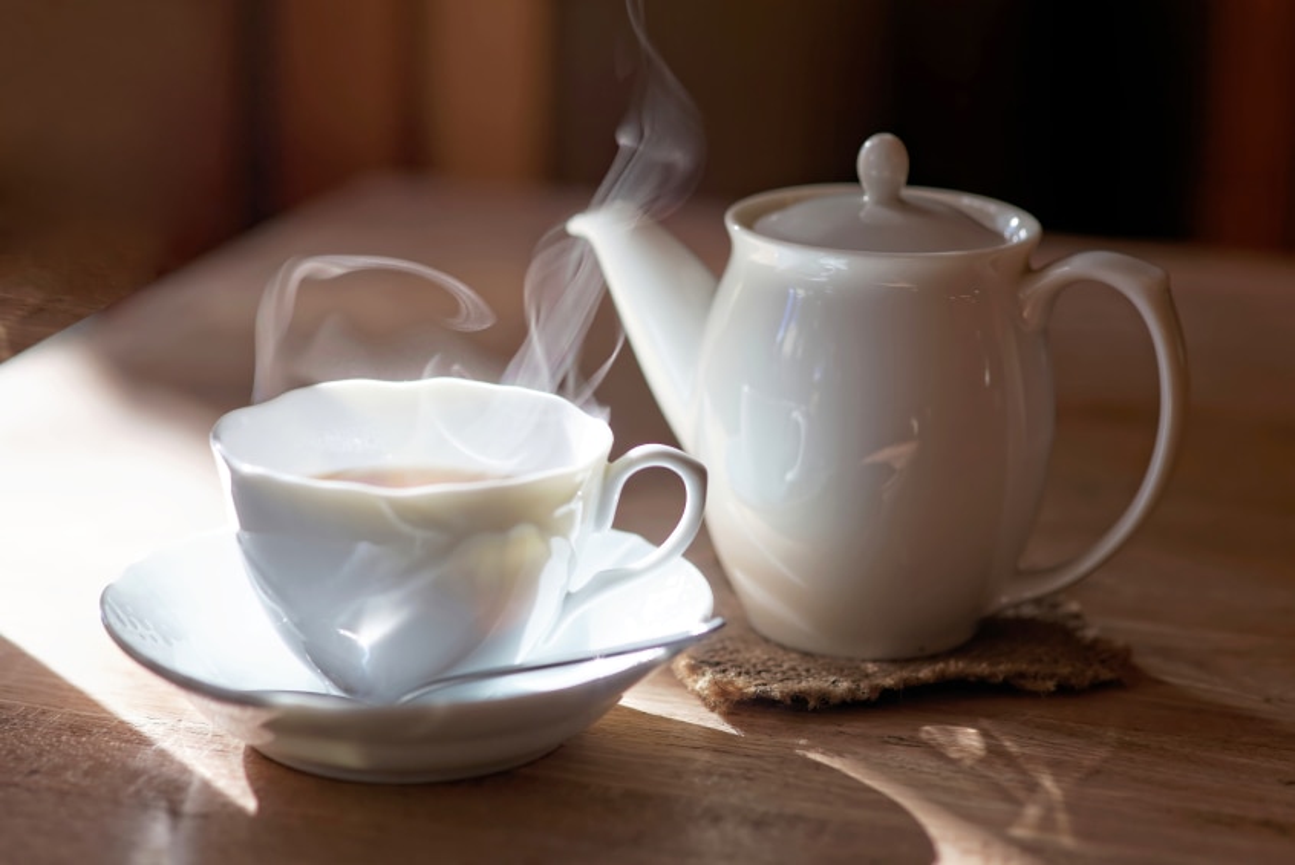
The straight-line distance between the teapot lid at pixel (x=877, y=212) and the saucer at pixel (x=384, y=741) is 22.8 cm.
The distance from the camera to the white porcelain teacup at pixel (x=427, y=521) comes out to 58.7 cm.
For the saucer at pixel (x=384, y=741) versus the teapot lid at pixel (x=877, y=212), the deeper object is the teapot lid.
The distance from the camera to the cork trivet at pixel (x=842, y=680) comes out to 68.0 cm.
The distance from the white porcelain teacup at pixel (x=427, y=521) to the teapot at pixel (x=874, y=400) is 15.6 cm.
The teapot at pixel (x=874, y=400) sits 67.7 cm from the camera.
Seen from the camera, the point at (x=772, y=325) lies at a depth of 69.2 cm.
